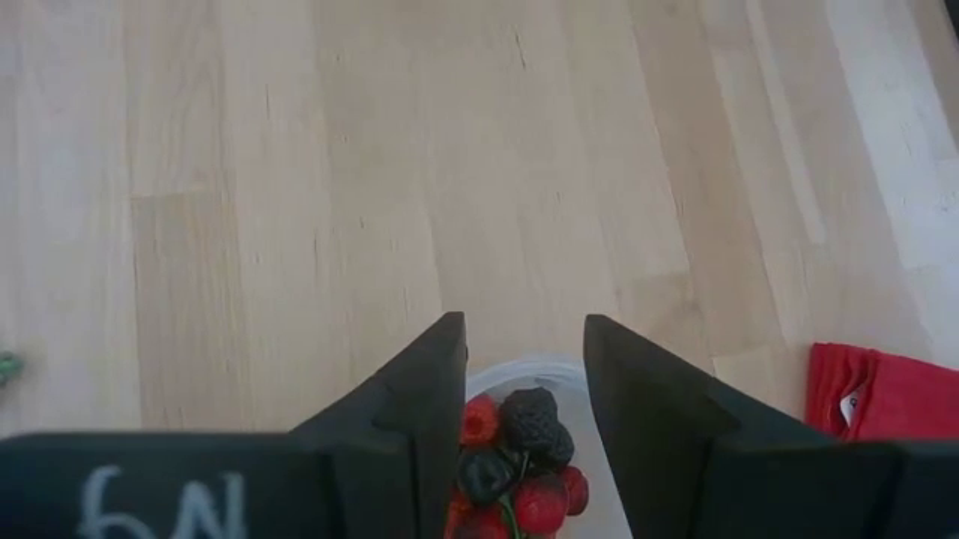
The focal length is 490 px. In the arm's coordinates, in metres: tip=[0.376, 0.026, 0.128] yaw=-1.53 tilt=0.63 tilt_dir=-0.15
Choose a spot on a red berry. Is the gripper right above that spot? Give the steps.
Red berry: at (481, 418)
Spot straight below the gripper: (464, 374)
Error right in the picture ≈ 0.004 m
Error up in the picture ≈ -0.020 m
Picture right, in the arm's axes = (cos(yaw), sin(yaw)) = (cos(-1.53), sin(-1.53)) = (0.041, -0.999)
Picture up, in the arm's axes = (-sin(yaw), cos(yaw)) = (0.999, 0.041)
Move = error right × picture right + error up × picture up = 0.004 × (0.041, -0.999) + (-0.020) × (0.999, 0.041) = (-0.020, -0.005) m
New position = tip + move = (0.376, 0.026) + (-0.020, -0.005) = (0.356, 0.021) m
Distance to move = √((-0.020)² + (-0.005)²) = 0.021 m
Lined up (within 0.02 m)? 0.021 ≥ 0.02, so no
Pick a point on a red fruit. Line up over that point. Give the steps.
Red fruit: at (541, 496)
Spot straight below the gripper: (464, 374)
Error right in the picture ≈ 0.027 m
Error up in the picture ≈ -0.049 m
Picture right, in the arm's axes = (cos(yaw), sin(yaw)) = (cos(-1.53), sin(-1.53)) = (0.041, -0.999)
Picture up, in the arm's axes = (-sin(yaw), cos(yaw)) = (0.999, 0.041)
Move = error right × picture right + error up × picture up = 0.027 × (0.041, -0.999) + (-0.049) × (0.999, 0.041) = (-0.048, -0.029) m
New position = tip + move = (0.376, 0.026) + (-0.048, -0.029) = (0.328, -0.003) m
Distance to move = √((-0.048)² + (-0.029)²) = 0.056 m
Lined up before the move (within 0.02 m)? 0.056 ≥ 0.02, so no
